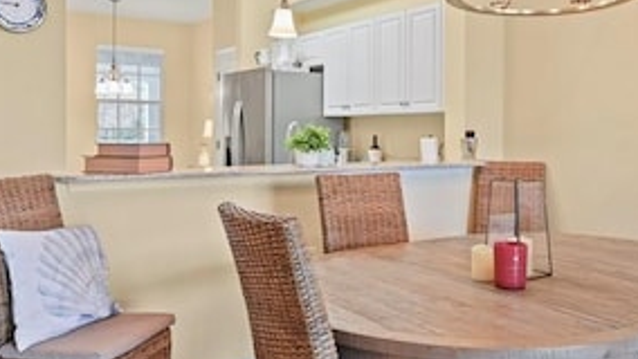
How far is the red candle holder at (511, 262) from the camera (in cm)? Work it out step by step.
Opposite edges: (511, 239), (511, 290)
True span ≈ 14.2 cm
Span in pixels = 290 − 239 = 51 px
Focal length ≈ 650 px
Distance = focal length × true span / span in pixels = 650 × 14.2 / 51 = 181.0 cm
